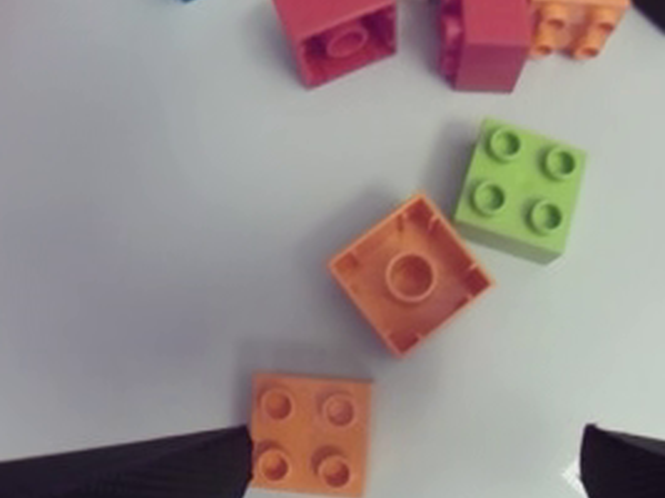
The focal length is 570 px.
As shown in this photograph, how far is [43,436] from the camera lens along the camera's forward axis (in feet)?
0.56

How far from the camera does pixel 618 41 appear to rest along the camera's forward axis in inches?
6.75

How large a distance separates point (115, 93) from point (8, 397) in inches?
4.44

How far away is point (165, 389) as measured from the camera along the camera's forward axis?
0.17m

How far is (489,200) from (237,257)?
7.6cm

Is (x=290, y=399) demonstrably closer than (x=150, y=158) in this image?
Yes

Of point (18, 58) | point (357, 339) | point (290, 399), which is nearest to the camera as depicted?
point (290, 399)

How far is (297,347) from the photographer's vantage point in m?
0.17

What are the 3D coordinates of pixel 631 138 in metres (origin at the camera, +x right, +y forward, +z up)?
(0.096, 0.165, 0.038)

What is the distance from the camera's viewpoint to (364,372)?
161 mm

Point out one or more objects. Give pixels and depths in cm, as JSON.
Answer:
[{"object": "orange brick", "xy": [312, 434], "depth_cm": 14.1}, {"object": "light green brick", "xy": [519, 190], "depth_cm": 14.6}]

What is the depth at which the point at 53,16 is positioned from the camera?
0.20m

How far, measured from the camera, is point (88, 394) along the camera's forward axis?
17.0 cm

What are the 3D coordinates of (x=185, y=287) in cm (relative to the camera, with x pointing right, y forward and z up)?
(-4.6, 17.2, -1.1)

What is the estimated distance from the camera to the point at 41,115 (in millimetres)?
192

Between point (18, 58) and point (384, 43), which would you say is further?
point (18, 58)

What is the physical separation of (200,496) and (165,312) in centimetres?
9.7

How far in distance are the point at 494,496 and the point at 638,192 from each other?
106 mm
